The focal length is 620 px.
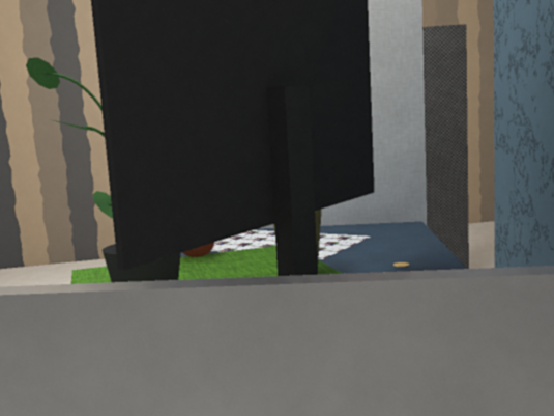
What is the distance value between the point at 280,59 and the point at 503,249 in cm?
79.8

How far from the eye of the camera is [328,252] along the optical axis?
111.8 cm

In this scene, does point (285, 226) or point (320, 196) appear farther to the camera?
point (320, 196)

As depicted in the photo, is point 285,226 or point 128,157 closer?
point 128,157

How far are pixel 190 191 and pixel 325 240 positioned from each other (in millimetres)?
654

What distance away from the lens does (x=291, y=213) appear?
72.3 centimetres

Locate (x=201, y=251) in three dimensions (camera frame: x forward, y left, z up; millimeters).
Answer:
(1119, 138, -79)

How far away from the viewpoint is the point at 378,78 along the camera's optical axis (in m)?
1.356

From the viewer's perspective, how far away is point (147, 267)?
758mm

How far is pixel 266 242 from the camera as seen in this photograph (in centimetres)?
124.8

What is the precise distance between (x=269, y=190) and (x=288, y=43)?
0.603ft

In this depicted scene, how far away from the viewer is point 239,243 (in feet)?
4.115

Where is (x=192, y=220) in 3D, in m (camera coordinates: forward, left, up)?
(0.615, 0.085, -0.013)

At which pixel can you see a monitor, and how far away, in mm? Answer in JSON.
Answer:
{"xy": [228, 106], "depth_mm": 660}

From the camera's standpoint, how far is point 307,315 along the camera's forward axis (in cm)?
36.8

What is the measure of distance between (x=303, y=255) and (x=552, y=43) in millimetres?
575

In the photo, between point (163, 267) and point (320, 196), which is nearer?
point (163, 267)

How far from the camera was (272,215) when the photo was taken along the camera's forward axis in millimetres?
738
